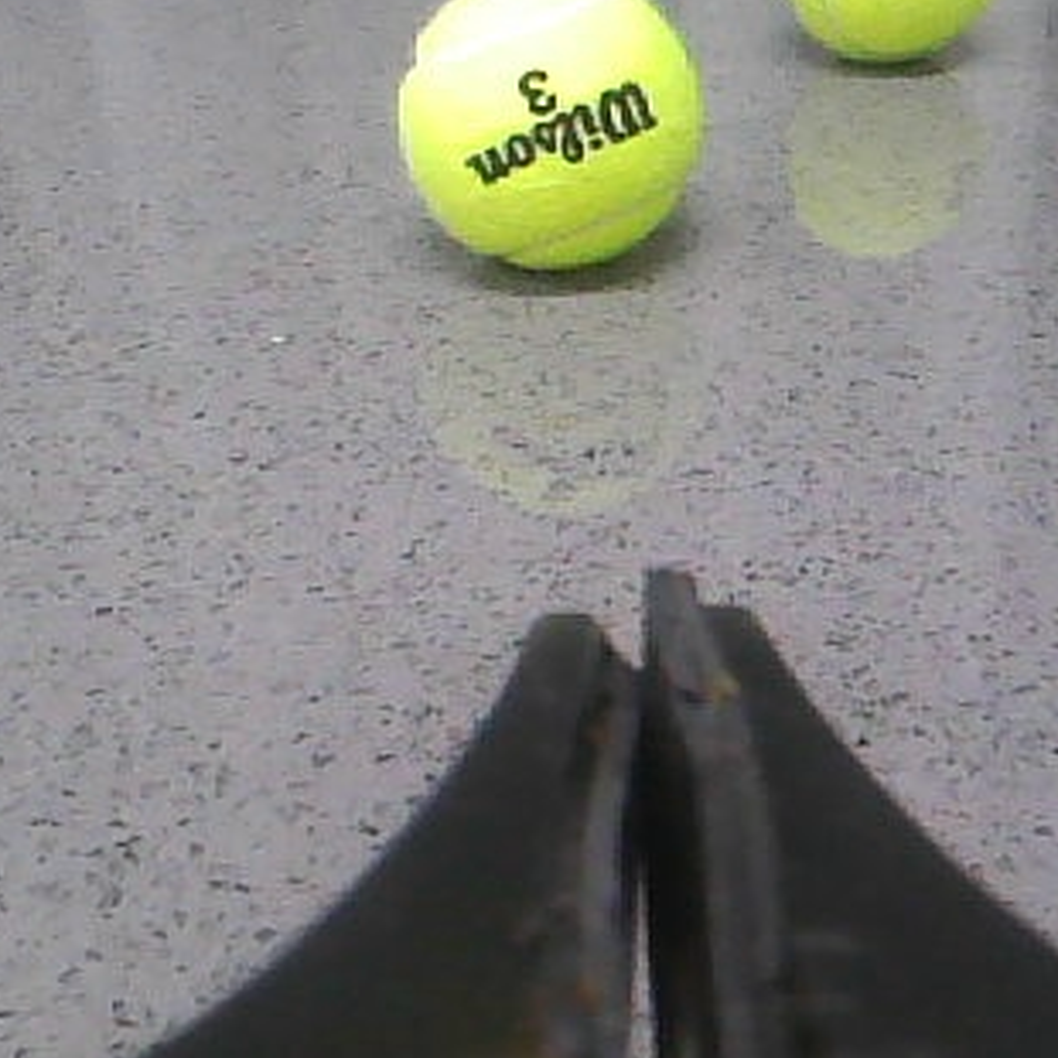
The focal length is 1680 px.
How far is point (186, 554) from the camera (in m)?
0.280
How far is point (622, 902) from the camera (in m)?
0.082
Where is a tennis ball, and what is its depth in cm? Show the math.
Position in the image: (551, 90)
Opposite edges: (401, 116), (701, 116)
Size in the image = 701 − 401 = 300 px
Physical size ≈ 6.5 cm
Distance = focal length × physical size / size in the image = 1680 × 6.5 / 300 = 36.4 cm
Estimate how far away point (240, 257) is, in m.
0.402
